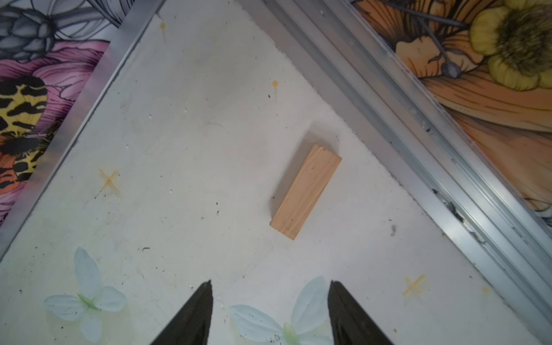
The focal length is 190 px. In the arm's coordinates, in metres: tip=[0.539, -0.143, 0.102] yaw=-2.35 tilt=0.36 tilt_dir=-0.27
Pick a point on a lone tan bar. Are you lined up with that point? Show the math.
Lone tan bar: pixel (306, 191)
Spot straight below the gripper: (283, 231)
Error right in the image ≈ 0.018 m
Error up in the image ≈ 0.033 m
Image right, in the arm's axes = (cos(yaw), sin(yaw)) = (cos(-2.35), sin(-2.35)) = (-0.703, -0.711)
Image up, in the arm's axes = (-sin(yaw), cos(yaw)) = (0.711, -0.703)
Move = error right * image right + error up * image up = 0.018 * (-0.703, -0.711) + 0.033 * (0.711, -0.703) = (0.011, -0.036) m
New position = tip + move = (0.539, -0.143) + (0.011, -0.036) = (0.550, -0.179) m
Distance to move = sqrt(0.011^2 + (-0.036)^2) = 0.038 m
Lined up (within 0.02 m)? 0.038 >= 0.02, so no
